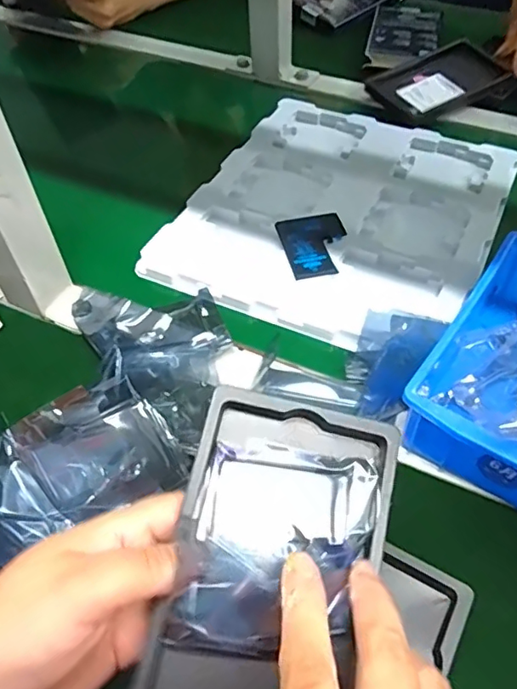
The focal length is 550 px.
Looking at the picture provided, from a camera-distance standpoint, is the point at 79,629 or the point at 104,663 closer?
the point at 79,629

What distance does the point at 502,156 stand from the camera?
581 mm

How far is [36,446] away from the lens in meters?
0.326

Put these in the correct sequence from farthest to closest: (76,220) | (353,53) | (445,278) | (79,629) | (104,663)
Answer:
(353,53) → (76,220) → (445,278) → (104,663) → (79,629)

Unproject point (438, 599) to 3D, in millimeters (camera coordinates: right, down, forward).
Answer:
(95, 135, 285)

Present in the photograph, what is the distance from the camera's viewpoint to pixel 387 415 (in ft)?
1.275

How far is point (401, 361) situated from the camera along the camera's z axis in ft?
1.277

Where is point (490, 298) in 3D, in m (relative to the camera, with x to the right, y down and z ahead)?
(0.196, -0.039, 0.462)

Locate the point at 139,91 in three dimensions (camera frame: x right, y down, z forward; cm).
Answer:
(-20.9, -44.4, 99.5)

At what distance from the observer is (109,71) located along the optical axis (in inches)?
34.68

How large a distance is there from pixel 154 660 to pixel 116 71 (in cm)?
87.5

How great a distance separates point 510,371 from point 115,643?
1.048 feet

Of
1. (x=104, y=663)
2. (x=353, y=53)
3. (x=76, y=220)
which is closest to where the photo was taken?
(x=104, y=663)

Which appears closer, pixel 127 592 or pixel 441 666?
pixel 127 592

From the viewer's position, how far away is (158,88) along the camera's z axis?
1.044 m

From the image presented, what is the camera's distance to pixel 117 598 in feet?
0.679

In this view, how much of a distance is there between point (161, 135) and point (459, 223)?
0.646 meters

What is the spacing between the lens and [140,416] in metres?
0.361

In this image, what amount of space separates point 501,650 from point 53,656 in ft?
0.824

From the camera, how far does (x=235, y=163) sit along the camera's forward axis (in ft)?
1.923

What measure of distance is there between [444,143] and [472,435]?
0.415m

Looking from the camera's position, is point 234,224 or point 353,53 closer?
point 234,224

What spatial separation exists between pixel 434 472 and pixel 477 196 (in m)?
0.315
